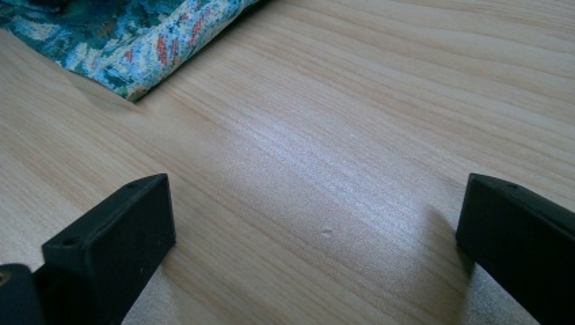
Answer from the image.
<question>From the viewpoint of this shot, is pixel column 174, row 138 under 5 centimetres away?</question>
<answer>nope</answer>
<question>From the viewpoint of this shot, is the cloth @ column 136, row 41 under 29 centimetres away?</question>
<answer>yep</answer>
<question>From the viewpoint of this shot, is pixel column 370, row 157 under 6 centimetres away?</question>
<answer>nope</answer>
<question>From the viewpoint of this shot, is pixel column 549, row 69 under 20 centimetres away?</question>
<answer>yep</answer>
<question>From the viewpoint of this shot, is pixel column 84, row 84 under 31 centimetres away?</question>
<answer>yep</answer>
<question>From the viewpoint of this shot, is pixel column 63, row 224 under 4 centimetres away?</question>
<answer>nope</answer>
